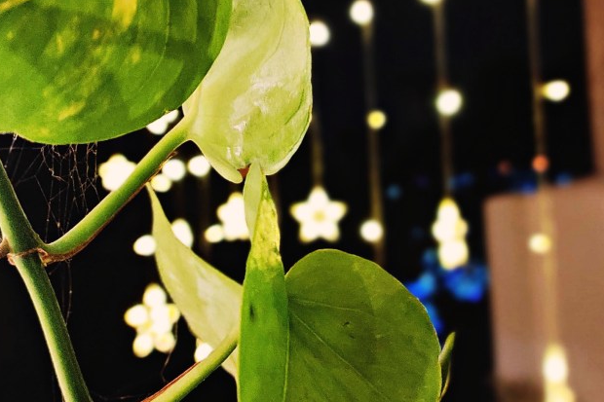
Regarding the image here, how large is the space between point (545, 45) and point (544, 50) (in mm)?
16

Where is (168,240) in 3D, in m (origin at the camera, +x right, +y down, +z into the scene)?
(-0.04, 0.01, 0.23)

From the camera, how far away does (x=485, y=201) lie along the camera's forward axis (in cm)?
279

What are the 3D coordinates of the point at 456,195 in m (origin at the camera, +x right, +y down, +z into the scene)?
(0.53, -0.02, 2.75)

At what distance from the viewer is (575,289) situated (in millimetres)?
2556

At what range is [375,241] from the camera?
2266 mm

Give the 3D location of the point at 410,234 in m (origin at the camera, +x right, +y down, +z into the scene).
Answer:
(0.36, 0.11, 2.66)

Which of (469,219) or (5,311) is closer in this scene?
(5,311)

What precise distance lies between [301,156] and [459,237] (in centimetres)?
113

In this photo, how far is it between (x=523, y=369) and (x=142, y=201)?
2443mm

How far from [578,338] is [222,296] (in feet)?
8.27

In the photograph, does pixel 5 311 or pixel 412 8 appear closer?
pixel 5 311

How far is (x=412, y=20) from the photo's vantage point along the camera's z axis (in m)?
2.61

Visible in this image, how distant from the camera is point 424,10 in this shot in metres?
2.63

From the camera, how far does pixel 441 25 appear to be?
102 inches

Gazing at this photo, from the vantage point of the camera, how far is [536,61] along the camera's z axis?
2555 millimetres

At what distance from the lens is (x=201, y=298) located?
23 centimetres

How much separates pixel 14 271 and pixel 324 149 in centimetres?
197

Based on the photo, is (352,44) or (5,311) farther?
(352,44)

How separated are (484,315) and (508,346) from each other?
0.13 meters

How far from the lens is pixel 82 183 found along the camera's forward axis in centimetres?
27
